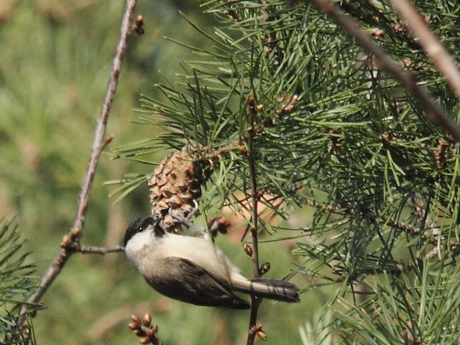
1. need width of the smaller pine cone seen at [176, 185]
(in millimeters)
29 mm
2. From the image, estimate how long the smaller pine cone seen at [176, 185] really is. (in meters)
0.045 m
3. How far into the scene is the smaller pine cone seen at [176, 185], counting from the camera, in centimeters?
66.9 cm
